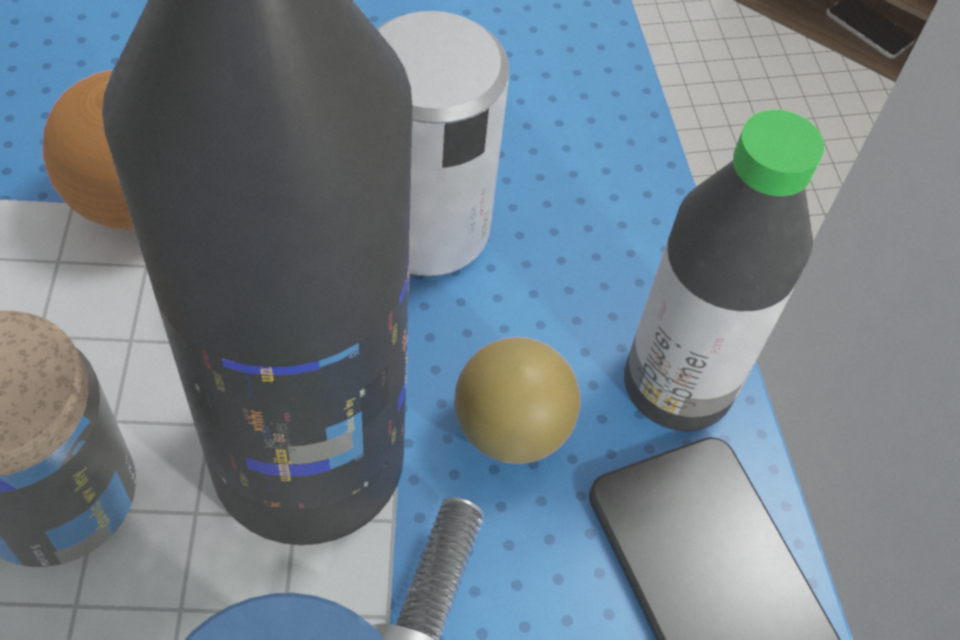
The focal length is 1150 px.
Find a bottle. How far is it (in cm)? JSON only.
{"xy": [725, 275], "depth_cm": 44.5}
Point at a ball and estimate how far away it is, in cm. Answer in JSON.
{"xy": [517, 400], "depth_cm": 49.0}
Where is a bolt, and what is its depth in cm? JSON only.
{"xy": [437, 573], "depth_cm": 47.3}
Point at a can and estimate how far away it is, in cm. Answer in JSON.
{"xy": [451, 134], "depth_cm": 49.2}
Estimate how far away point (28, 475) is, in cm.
42.4
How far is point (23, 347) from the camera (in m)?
0.432
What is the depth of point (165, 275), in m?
0.349
